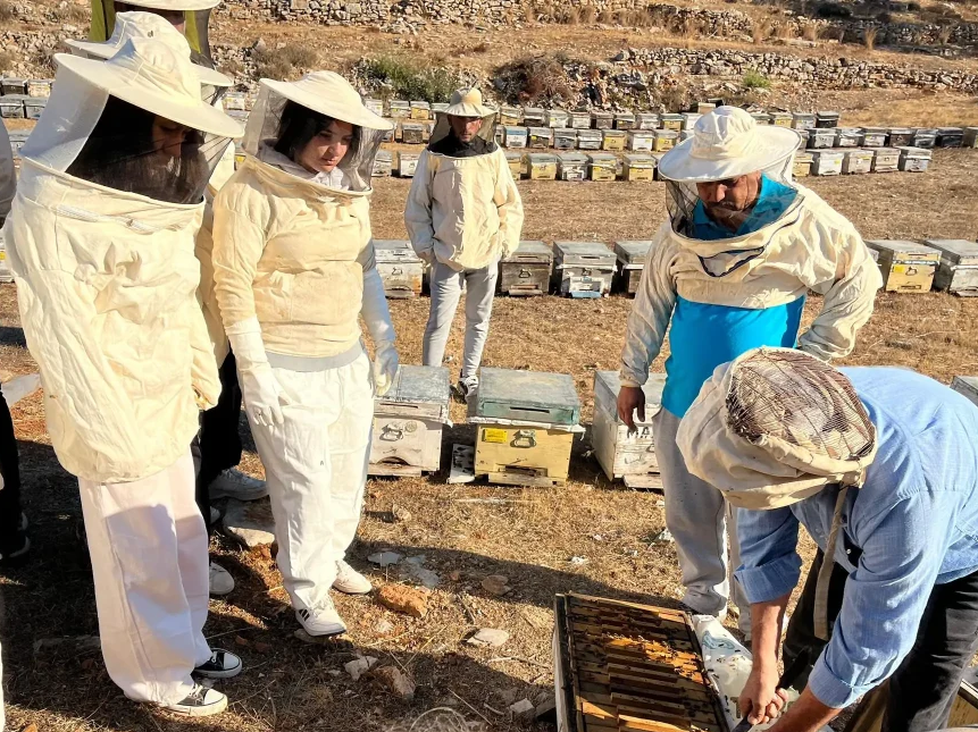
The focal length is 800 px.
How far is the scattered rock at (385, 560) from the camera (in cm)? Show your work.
Endpoints: (369, 562), (403, 556)
True span ≈ 17.1 cm
Span in the image = √((403 - 369)² + (562 - 556)²) = 35 px
Distance from the camera = focal length · true span / span in the image = 800 · 17.1 / 35 = 390.9 cm
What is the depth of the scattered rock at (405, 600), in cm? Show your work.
Endpoints: (376, 592), (427, 607)
True span ≈ 24.0 cm
Span in the image = √((427 - 376)² + (607 - 592)²) = 53 px
Distance from the camera = focal length · true span / span in the image = 800 · 24.0 / 53 = 362.3 cm
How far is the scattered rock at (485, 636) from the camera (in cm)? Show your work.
Endpoints: (470, 636), (507, 640)
True span ≈ 16.1 cm
Span in the image = √((507 - 470)² + (640 - 636)²) = 37 px
Distance from the camera = focal length · true span / span in the image = 800 · 16.1 / 37 = 348.1 cm
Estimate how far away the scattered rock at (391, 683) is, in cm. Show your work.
Endpoints: (374, 668), (413, 697)
True span ≈ 19.1 cm
Span in the image = √((413 - 374)² + (697 - 668)²) = 49 px
Distance from the camera = focal length · true span / span in the image = 800 · 19.1 / 49 = 311.8 cm
